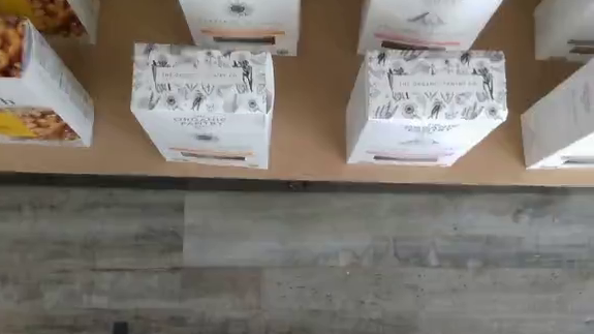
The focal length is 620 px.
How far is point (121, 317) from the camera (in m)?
0.758
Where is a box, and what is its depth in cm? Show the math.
Location: (202, 101)
Edges: (132, 100), (271, 111)
Apparent span = √((271 - 132)² + (111 - 100)²) = 139 px
Physical span ≈ 12.2 cm
Distance = focal length × physical span / apparent span = 620 × 12.2 / 139 = 54.4 cm
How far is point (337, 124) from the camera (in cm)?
72.8
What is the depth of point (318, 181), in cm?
75.9
